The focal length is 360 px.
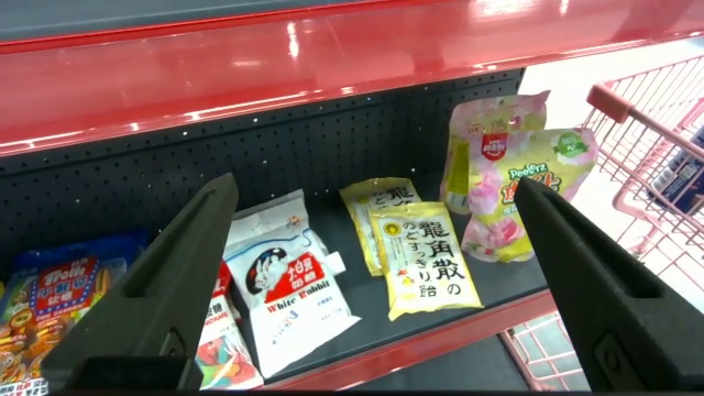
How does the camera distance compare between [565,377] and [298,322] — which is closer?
[298,322]

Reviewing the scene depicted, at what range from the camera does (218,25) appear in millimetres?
149

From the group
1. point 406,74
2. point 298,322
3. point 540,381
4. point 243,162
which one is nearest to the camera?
point 406,74

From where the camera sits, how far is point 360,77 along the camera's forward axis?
0.172 m

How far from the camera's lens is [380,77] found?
175 mm

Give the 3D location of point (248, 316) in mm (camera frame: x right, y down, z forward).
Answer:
(-137, 150, 484)

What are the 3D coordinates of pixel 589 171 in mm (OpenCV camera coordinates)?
(323, -45, 488)

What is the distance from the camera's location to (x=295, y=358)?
0.457m

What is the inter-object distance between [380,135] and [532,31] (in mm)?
431

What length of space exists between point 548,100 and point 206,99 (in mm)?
608

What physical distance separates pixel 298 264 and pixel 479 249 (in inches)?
10.82

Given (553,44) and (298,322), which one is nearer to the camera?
(553,44)

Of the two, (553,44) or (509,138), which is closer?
(553,44)

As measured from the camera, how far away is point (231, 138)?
0.535 m

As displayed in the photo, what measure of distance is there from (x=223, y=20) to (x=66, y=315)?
0.498 meters

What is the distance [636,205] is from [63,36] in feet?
2.190

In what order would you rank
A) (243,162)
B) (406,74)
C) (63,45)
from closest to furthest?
(63,45) → (406,74) → (243,162)

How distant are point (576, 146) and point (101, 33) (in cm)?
51.8

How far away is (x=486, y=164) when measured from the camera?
477mm

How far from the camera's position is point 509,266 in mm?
559

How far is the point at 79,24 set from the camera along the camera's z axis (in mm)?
144

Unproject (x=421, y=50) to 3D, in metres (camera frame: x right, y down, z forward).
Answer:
(0.035, -0.075, 0.176)

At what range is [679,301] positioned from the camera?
7.8cm
